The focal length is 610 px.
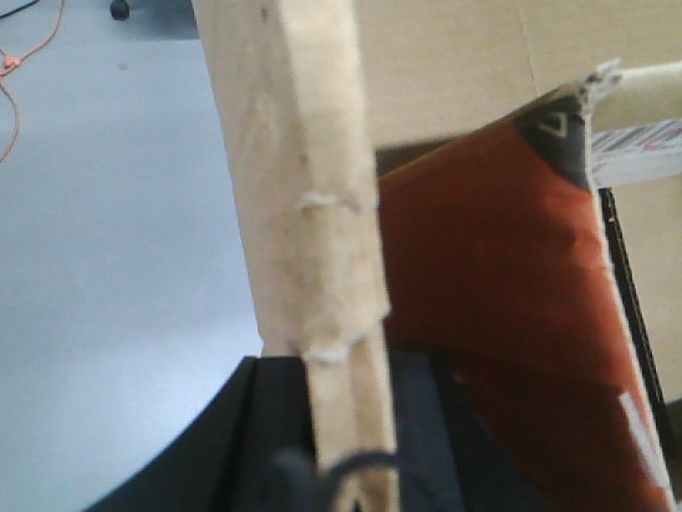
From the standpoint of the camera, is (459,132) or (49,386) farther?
(49,386)

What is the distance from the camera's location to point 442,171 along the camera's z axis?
6.75 inches

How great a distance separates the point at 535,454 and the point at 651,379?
6.52 inches

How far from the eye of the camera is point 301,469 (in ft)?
0.272

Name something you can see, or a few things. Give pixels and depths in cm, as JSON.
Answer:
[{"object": "red-brown carton", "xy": [495, 297], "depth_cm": 15.3}]

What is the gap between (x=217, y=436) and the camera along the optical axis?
8.5 cm

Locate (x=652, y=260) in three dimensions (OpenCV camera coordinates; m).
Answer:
(0.154, 0.002, 0.309)

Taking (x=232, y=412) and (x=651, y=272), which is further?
(x=651, y=272)

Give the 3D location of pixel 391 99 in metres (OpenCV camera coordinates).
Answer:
(0.023, -0.072, 0.280)

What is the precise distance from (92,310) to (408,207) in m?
1.074

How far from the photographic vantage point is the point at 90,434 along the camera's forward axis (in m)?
1.135

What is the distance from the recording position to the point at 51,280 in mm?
1120

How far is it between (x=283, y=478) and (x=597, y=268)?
0.091 metres

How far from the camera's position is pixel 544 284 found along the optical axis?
0.472 ft

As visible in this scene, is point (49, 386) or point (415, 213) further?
point (49, 386)

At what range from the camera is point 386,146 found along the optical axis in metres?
0.277

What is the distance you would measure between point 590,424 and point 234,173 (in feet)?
0.362

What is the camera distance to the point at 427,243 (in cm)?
19.0
